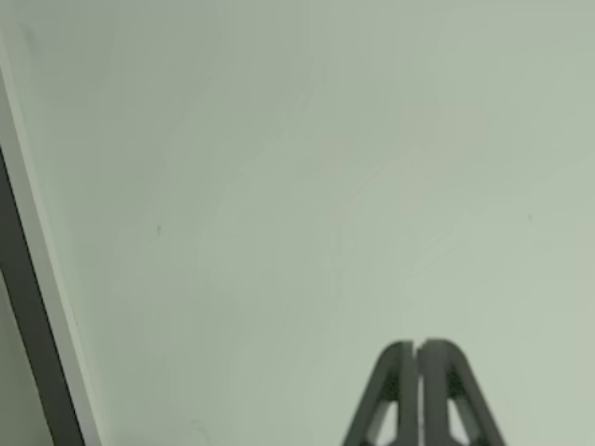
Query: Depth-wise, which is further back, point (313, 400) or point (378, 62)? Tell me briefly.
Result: Point (313, 400) is deeper.
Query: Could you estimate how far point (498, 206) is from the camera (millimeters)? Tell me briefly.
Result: About 706 millimeters.
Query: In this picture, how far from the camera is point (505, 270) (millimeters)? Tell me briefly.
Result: Close to 730 millimeters.
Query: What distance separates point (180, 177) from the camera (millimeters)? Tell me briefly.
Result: About 760 millimeters.
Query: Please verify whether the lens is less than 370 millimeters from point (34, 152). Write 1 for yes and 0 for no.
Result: 0
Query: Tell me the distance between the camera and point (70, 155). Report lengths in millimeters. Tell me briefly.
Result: I'd say 774 millimeters.
